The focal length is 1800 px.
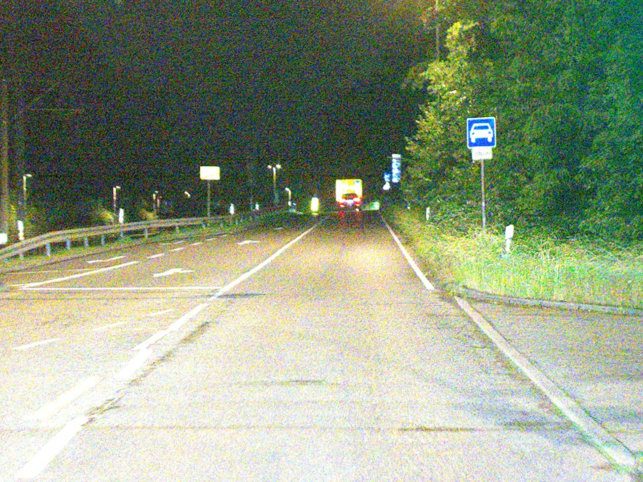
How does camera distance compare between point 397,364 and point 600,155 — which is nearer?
point 397,364

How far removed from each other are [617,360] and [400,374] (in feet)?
8.29

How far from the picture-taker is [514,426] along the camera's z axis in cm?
1288

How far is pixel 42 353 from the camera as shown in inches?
737

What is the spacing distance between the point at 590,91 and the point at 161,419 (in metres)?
24.5

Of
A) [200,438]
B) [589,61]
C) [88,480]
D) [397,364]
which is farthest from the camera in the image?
[589,61]

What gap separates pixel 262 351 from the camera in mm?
19307

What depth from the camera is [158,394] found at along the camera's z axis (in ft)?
49.1

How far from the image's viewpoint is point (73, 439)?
11.9m

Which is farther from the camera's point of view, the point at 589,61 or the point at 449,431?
the point at 589,61

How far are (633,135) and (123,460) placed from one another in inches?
817

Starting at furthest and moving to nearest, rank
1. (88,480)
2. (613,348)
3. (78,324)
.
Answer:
(78,324), (613,348), (88,480)

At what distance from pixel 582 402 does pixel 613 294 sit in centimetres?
1150

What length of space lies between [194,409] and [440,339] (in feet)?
24.0

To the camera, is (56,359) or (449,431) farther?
(56,359)

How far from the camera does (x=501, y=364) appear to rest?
17792mm

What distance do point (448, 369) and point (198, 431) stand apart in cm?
519

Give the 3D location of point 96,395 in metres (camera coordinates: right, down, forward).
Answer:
(-1.85, 1.26, 14.76)

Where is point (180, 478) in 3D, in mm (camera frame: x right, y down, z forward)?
(-800, 1335, 10144)

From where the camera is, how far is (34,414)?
43.9ft

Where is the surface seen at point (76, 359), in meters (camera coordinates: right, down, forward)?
(-2.47, 1.19, 18.07)

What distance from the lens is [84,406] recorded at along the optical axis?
13897 millimetres

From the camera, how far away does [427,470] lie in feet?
35.2
